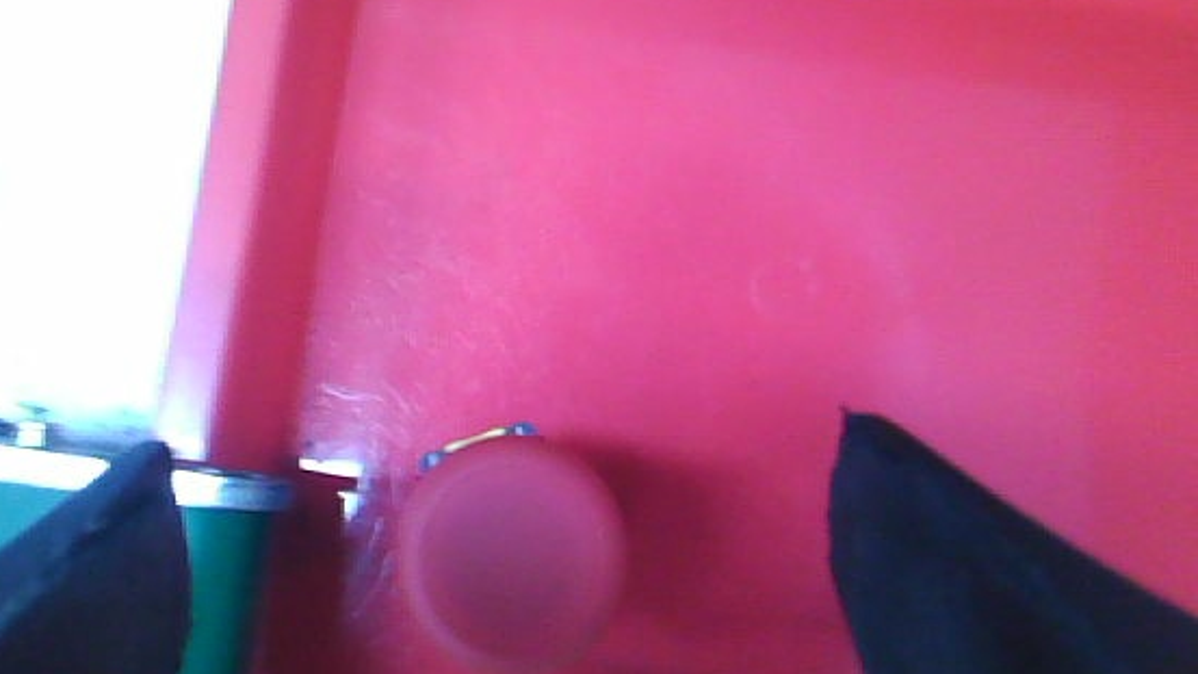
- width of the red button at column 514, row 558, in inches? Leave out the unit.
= 1.5
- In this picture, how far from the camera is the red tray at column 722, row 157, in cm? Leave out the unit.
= 26.6
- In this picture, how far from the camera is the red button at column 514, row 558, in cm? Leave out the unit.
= 17.5
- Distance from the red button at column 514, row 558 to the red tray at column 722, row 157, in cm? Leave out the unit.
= 12.7
